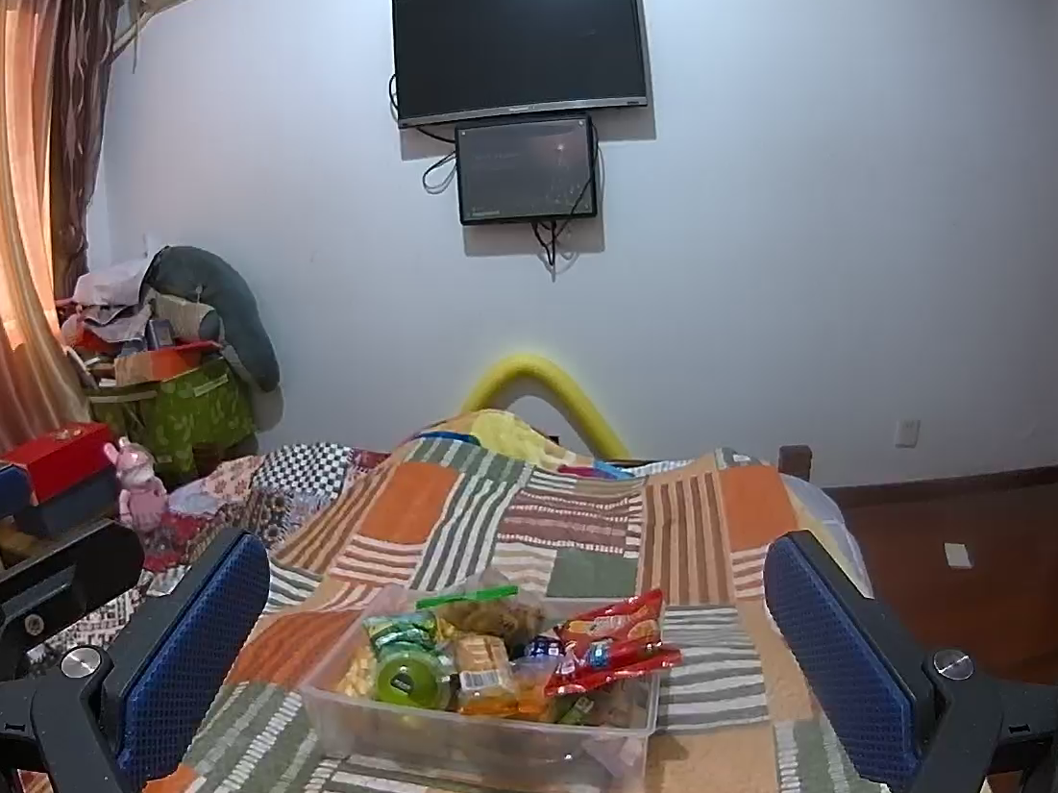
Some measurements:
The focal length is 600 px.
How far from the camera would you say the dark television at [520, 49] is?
Roughly 59.6 inches
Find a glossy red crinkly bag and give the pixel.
[613, 629]
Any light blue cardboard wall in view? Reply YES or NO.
NO
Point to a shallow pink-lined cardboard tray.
I don't see the shallow pink-lined cardboard tray anywhere in the frame.
